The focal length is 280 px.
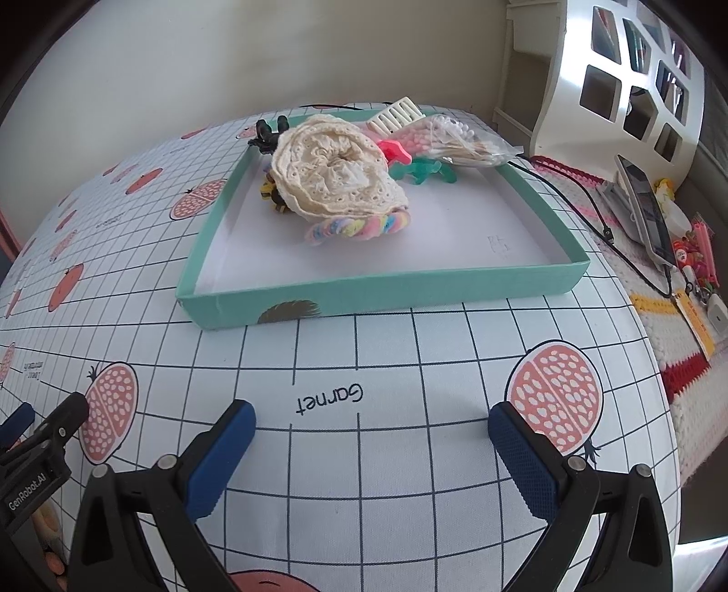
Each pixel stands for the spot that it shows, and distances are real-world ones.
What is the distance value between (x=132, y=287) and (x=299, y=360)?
16.3 centimetres

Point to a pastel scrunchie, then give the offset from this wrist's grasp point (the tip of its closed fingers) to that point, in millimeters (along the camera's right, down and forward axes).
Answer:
(360, 228), offset (-6, -82, 2)

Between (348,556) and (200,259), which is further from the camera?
(200,259)

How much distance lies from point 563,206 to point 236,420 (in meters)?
0.317

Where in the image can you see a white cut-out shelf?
[628, 78]

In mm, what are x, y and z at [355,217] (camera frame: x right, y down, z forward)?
(-7, -53, 135)

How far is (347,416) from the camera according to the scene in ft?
0.377

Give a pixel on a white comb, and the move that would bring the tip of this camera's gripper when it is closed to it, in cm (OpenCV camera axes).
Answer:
[396, 114], offset (2.5, -23.2, 8.2)

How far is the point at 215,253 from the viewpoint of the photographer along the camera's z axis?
158 mm

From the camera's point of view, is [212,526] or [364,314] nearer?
[212,526]

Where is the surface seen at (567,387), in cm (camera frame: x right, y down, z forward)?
(10.5, 3.5, 11.8)

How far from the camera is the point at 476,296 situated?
141mm

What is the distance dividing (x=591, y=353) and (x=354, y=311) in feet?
0.469

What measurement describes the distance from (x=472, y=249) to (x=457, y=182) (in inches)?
3.59

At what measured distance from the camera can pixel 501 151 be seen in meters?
0.181

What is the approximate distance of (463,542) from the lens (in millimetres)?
83

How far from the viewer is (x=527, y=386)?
4.74 inches

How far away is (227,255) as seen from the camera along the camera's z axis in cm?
16.9

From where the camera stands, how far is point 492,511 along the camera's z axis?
0.089 metres

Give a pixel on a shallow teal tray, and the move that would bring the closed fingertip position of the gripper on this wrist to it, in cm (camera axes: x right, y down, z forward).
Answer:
[382,292], offset (0.5, -5.0, -0.1)

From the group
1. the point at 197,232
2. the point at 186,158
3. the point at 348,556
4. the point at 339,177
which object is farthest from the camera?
the point at 186,158

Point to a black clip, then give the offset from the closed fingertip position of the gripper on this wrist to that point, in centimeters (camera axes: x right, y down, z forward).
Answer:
[269,132], offset (-9.6, -21.6, 8.0)

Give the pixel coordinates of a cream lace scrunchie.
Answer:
(335, 176)
